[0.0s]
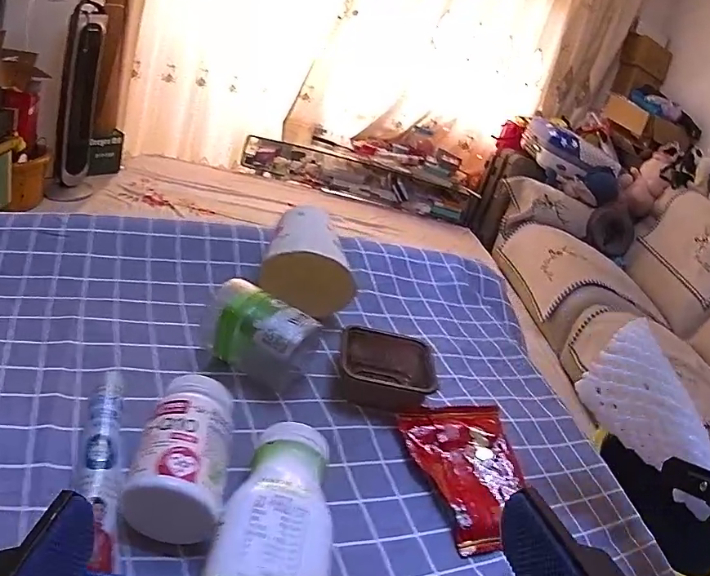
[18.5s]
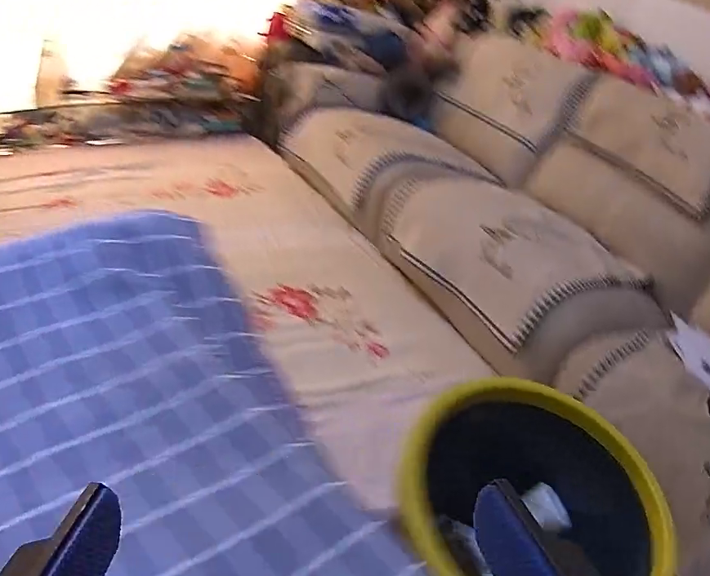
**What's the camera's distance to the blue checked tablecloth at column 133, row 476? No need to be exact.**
0.19 m.

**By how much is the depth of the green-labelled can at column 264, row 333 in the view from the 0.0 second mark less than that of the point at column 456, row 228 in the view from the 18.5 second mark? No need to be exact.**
0.97 m.

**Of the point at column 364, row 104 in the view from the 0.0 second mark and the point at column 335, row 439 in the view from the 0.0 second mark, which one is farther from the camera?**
The point at column 364, row 104 in the view from the 0.0 second mark.

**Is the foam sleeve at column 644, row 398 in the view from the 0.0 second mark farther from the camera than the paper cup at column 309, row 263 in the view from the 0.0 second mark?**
No.

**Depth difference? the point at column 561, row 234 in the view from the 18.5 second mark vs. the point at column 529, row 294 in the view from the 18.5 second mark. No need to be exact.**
0.18 m.

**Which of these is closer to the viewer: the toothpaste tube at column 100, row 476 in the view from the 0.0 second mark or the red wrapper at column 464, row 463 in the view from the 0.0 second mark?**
The toothpaste tube.

